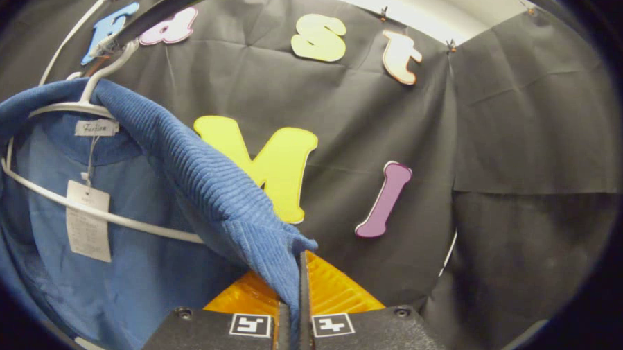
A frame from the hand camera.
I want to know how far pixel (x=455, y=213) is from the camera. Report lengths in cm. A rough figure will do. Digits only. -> 74
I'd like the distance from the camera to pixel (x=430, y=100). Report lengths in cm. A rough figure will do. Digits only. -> 75
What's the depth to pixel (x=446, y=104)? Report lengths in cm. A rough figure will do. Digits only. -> 78
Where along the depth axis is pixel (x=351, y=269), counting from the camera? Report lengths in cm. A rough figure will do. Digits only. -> 66
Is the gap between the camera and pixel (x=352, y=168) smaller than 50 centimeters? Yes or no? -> no
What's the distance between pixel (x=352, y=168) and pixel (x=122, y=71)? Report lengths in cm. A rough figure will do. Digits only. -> 83
